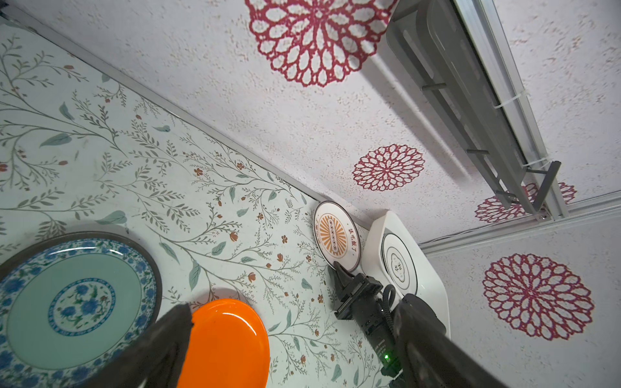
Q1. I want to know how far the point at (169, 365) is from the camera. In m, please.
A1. Around 0.080 meters

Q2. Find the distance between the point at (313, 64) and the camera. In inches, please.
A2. Around 14.5 inches

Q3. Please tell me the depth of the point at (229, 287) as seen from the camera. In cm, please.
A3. Around 35.6 centimeters

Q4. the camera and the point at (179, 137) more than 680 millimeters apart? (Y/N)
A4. N

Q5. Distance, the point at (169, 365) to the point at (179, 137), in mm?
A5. Around 390 millimeters

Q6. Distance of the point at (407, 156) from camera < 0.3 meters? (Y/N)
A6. N

